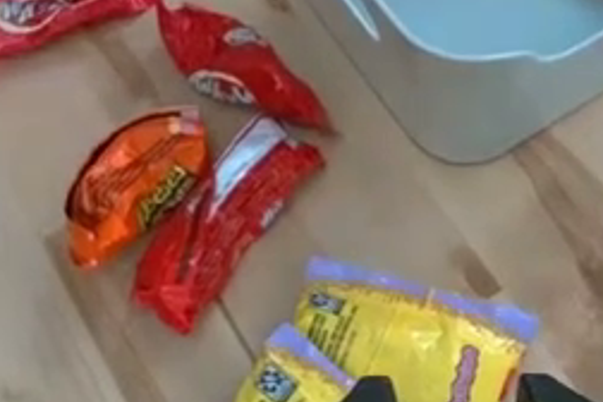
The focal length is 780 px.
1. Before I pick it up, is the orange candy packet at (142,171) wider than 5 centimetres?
No
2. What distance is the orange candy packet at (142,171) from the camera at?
Close to 27.5 centimetres.
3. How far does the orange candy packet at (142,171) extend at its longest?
Roughly 6.3 centimetres.
